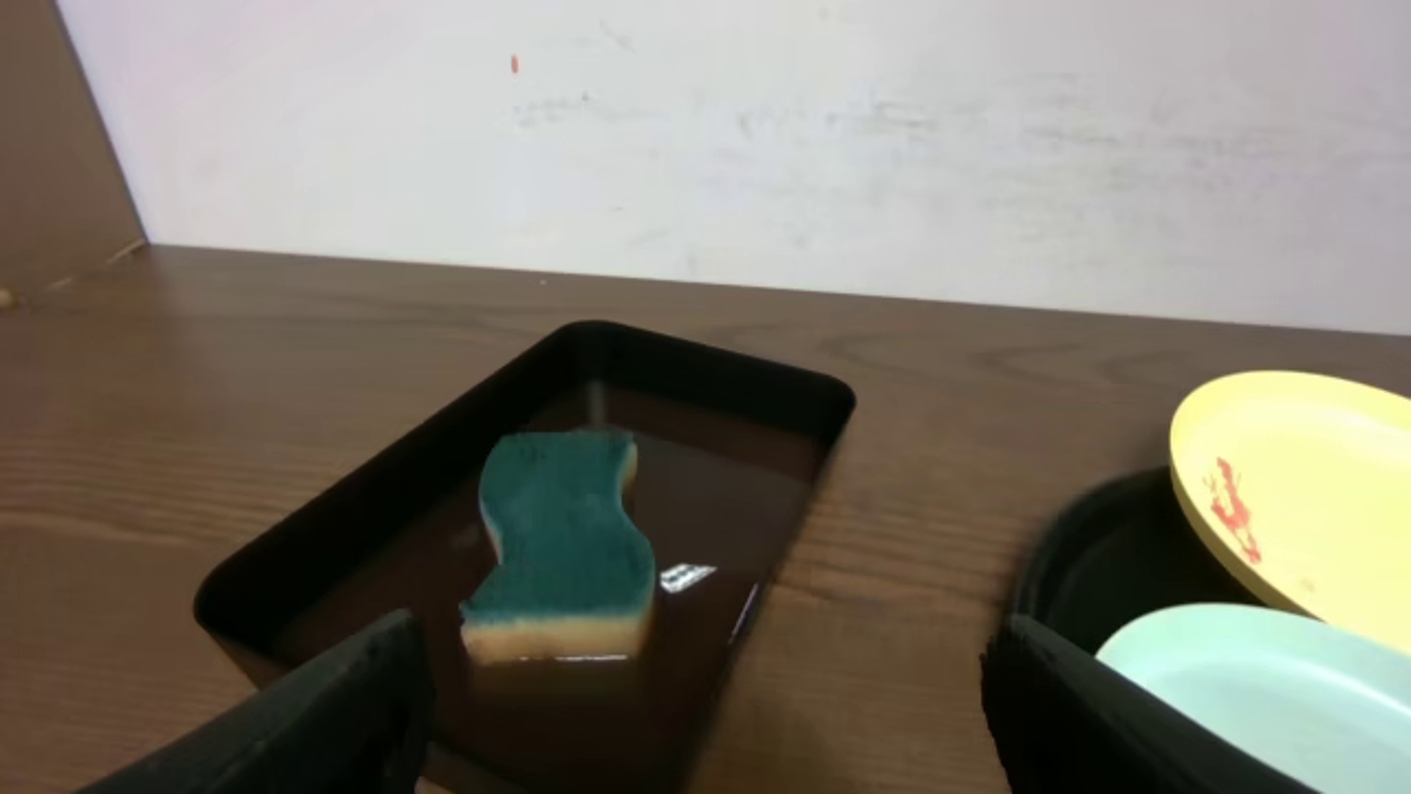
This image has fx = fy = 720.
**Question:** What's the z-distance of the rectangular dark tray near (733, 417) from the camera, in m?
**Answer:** That's 0.43 m.

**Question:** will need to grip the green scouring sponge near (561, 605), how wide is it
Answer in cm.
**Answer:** Maybe 6 cm.

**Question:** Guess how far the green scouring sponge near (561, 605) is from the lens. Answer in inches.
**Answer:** Looks like 11 in.

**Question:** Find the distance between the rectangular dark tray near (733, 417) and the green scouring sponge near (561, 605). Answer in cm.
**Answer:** Roughly 19 cm.

